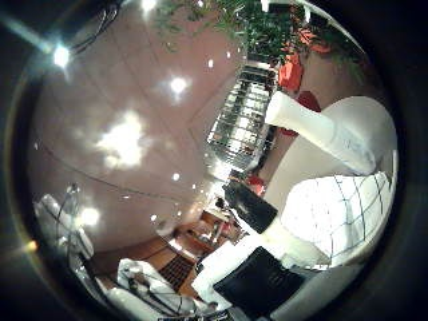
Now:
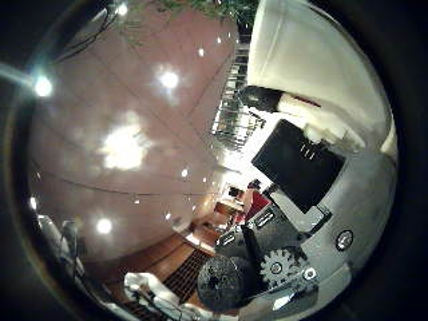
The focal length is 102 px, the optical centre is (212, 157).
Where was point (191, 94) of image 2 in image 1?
[195, 102]
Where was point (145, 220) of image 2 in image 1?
[130, 217]
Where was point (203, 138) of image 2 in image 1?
[199, 146]
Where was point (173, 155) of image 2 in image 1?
[168, 158]
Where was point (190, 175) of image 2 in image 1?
[181, 180]
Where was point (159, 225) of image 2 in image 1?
[144, 225]
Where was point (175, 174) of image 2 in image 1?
[167, 177]
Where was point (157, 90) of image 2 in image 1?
[164, 91]
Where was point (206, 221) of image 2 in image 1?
[190, 229]
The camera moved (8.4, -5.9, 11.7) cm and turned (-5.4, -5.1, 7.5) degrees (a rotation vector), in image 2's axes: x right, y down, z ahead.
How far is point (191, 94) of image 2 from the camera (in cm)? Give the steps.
Same point in image 1: (195, 102)
Lens distortion: too large to triangulate
Estimated depth: about 272.5 cm
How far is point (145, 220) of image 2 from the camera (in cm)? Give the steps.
Same point in image 1: (130, 217)
Lens distortion: too large to triangulate
Estimated depth: about 239.0 cm
